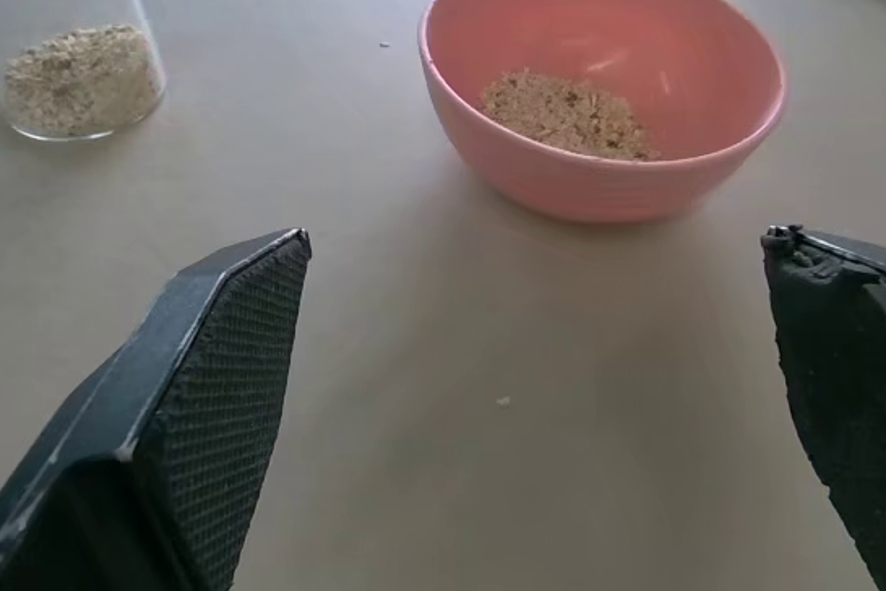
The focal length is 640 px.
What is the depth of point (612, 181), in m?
0.190
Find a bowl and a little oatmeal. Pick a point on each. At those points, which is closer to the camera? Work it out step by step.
Bowl: at (596, 181), depth ≈ 19.0 cm
Little oatmeal: at (78, 75), depth ≈ 24.6 cm
Depths: 19.0 < 24.6
Closer to the camera: bowl
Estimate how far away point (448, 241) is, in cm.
23.1
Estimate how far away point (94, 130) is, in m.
0.257
